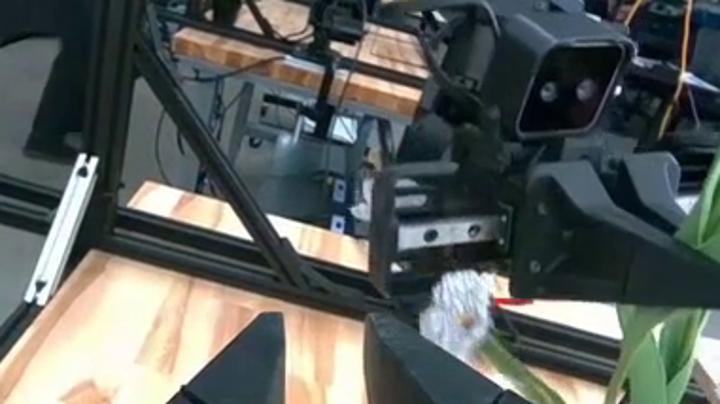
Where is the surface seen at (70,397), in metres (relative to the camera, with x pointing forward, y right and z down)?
(0.444, -0.224, 0.152)

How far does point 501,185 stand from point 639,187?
0.052 meters

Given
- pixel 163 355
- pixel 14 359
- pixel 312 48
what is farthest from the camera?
pixel 312 48

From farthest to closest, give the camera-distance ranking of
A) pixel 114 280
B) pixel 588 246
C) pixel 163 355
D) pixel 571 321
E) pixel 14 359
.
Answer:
pixel 571 321, pixel 114 280, pixel 163 355, pixel 14 359, pixel 588 246

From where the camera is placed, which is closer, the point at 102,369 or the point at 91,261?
the point at 102,369

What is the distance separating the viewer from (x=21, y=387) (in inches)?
17.14

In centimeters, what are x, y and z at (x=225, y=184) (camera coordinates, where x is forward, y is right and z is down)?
(60.1, -13.4, -1.8)

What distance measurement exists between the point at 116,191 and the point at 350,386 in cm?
30.6

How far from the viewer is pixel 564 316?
0.778 metres

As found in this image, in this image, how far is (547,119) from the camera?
0.278 m

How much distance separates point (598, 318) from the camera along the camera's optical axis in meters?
0.803

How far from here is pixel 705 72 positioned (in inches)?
174.18

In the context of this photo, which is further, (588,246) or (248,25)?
(248,25)

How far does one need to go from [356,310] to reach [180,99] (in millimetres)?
283

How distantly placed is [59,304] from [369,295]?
32.1 cm

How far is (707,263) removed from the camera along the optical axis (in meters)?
0.225

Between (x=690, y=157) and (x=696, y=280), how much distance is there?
6.0 cm

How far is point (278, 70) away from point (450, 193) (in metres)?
1.352

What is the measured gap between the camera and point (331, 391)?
0.547m

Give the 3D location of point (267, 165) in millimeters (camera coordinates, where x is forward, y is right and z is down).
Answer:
(2644, -405, -158)

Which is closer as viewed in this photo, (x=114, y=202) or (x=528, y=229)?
(x=528, y=229)

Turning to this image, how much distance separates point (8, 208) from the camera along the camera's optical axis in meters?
0.611

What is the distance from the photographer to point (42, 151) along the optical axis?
2492 mm
